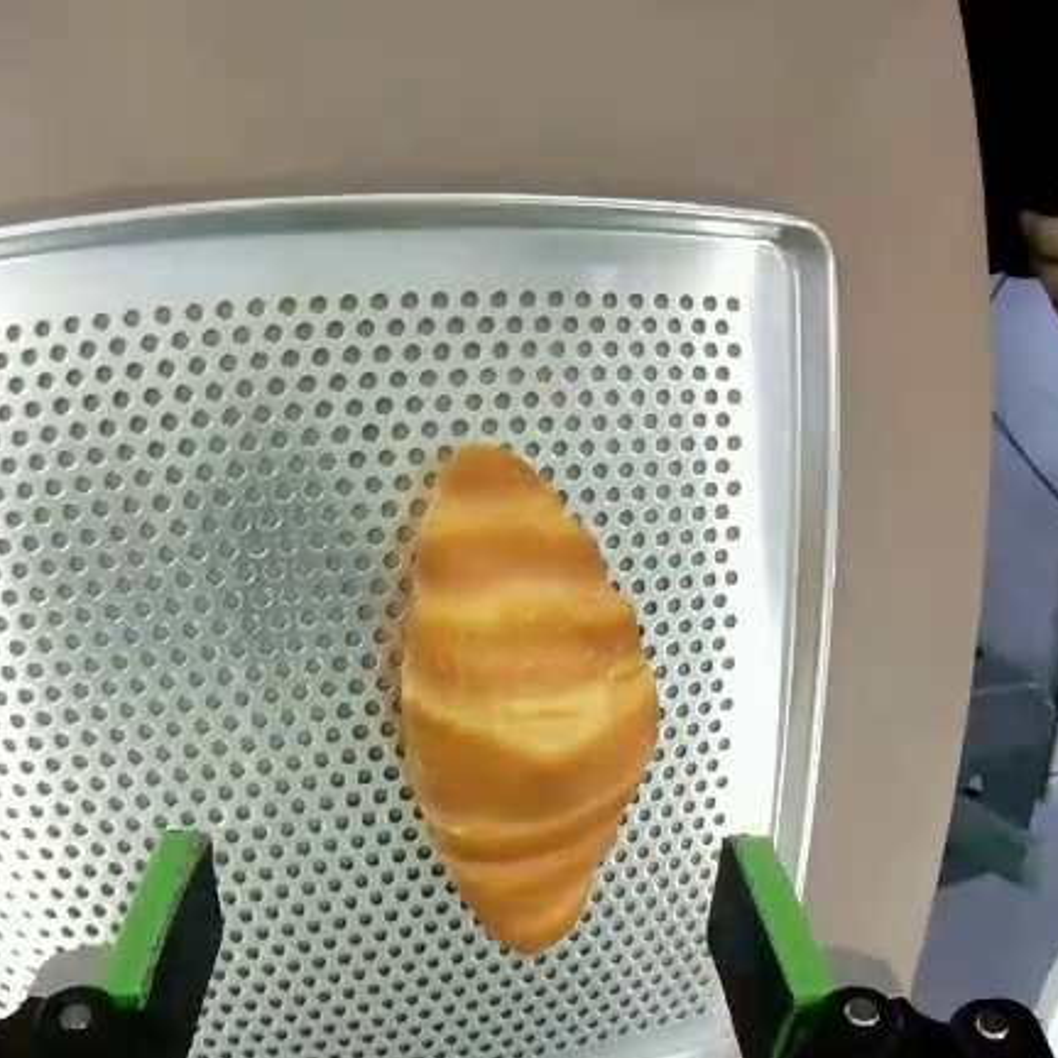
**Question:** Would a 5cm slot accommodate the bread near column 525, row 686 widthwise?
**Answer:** no

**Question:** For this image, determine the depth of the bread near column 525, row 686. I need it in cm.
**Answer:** About 20.9cm.

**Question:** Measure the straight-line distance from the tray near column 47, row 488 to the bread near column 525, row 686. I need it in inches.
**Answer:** roughly 5.3in

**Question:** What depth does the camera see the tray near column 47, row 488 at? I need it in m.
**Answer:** Maybe 0.216m.

